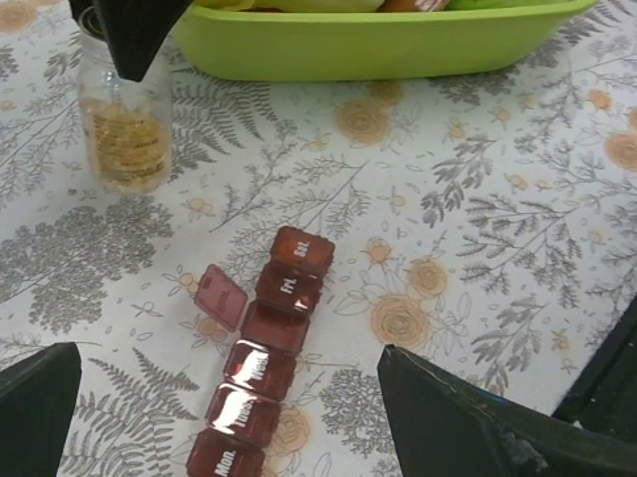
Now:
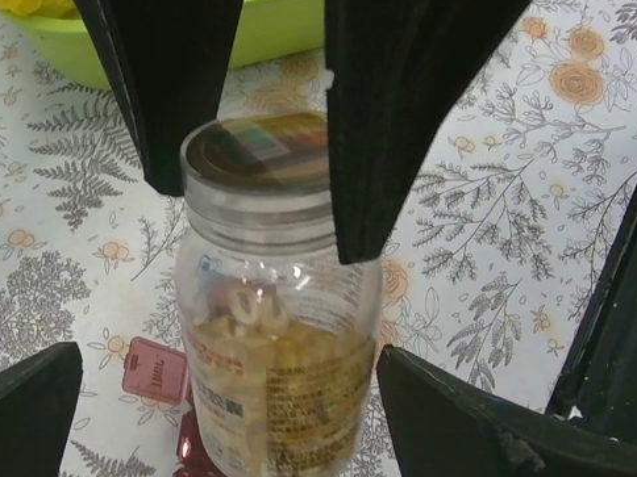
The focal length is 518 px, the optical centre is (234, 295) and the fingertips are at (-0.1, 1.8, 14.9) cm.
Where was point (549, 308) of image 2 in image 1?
[569, 332]
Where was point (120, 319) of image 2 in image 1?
[193, 261]
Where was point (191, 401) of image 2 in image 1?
[243, 333]
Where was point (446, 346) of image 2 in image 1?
[471, 343]
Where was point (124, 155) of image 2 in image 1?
[223, 132]
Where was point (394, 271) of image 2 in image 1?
[435, 272]
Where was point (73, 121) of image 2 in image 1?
[185, 97]
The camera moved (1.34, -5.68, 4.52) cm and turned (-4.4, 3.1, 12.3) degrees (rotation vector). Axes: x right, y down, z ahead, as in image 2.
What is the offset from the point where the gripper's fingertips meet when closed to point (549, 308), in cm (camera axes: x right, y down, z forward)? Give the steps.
Match in image 1: (569, 332)
Lens distortion: small
Without the rotation = (569, 332) rotated by (4.4, -3.1, -12.3) degrees = (528, 225)
Shift in y = 225 - 308 = -83 px
Pixels from centre = 225 - 295 = -70 px
Depth = (focal length * move down - pixels from centre * move ahead) / shift = (518 * (-5.68) - (-70) * 4.52) / (-83) = (-2942.24 - (-316.4)) / (-83) = -2625.84 / (-83) = 31.6 cm
Right of the camera ≈ 19.5 cm
Down from the camera ≈ 0.8 cm
From the fingertips = (right, down, depth) - fingertips = (19.5, 0.8, 31.6) - (-0.1, 1.8, 14.9) = (19.6, -1.0, 16.7) cm
Between the fingers? no
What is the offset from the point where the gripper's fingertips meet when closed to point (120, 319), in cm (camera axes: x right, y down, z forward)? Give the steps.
Match in image 1: (193, 261)
Lens distortion: small
Without the rotation = (193, 261) rotated by (4.4, -3.1, -12.3) degrees = (154, 233)
Shift in y = 233 - 319 = -86 px
Pixels from centre = 233 - 295 = -62 px
Depth = (focal length * move down - pixels from centre * move ahead) / shift = (518 * (-5.68) - (-62) * 4.52) / (-86) = (-2942.24 - (-280.24)) / (-86) = -2662 / (-86) = 31.0 cm
Right of the camera = (x - centre x) * depth / focal length = (120 - 234) * 31.0 / 518 = -6.8 cm
Down from the camera = (y - centre y) * depth / focal length = (319 - 295) * 31.0 / 518 = 1.4 cm
From the fingertips = (right, down, depth) - fingertips = (-6.8, 1.4, 31.0) - (-0.1, 1.8, 14.9) = (-6.7, -0.4, 16.1) cm
Between the fingers? no
